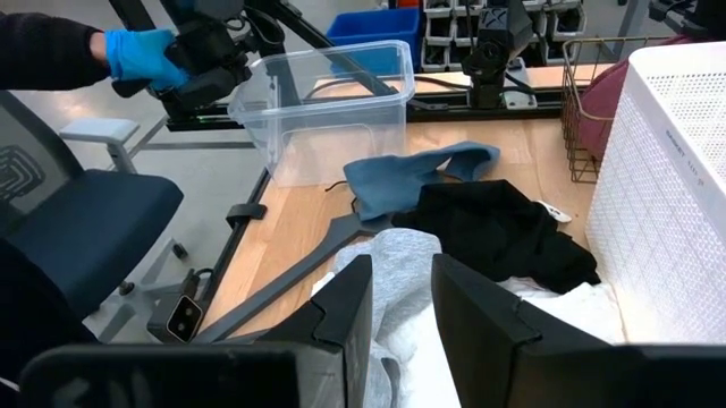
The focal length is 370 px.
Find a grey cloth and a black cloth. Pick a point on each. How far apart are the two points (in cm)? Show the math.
Grey cloth: pixel (387, 179), depth ≈ 51.5 cm
Black cloth: pixel (495, 228), depth ≈ 40.9 cm
Difference across the image ≈ 13.0 cm
Depth difference = 51.5 - 40.9 = 10.6 cm
Distance = √(difference across the image² + depth difference²) = √(13.0² + 10.6²) = 16.8 cm
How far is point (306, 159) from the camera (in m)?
0.557
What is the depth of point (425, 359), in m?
0.303
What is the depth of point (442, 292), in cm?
9.2
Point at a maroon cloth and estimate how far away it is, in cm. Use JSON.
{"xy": [598, 98], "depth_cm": 48.3}
